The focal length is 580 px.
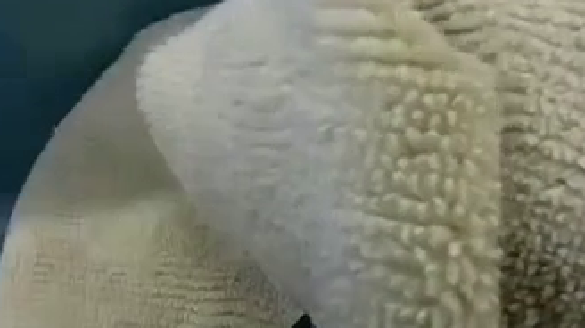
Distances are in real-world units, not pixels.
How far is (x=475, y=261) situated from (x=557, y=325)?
0.100ft

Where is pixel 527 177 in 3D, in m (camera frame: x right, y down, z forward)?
(0.033, 0.002, 0.079)

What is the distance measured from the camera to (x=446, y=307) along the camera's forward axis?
0.06 metres

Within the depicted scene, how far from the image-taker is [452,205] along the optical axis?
0.219ft

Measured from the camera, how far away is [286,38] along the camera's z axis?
7.8cm

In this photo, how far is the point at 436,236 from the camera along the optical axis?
65 millimetres

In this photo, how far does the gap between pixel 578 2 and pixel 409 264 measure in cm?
4.5

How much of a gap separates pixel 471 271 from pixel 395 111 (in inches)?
0.82

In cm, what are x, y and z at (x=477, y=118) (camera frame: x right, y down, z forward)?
(2.3, -0.6, 7.1)

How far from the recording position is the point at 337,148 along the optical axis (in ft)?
0.23

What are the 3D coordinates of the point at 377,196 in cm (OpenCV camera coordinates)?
(1.0, 0.4, 6.8)

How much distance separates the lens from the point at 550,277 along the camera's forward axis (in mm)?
81

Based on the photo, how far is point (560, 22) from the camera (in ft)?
0.26

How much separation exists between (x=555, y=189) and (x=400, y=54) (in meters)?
0.03

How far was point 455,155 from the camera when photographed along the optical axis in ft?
0.23

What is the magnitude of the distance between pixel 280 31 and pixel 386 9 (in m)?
0.01

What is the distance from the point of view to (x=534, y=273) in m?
0.08
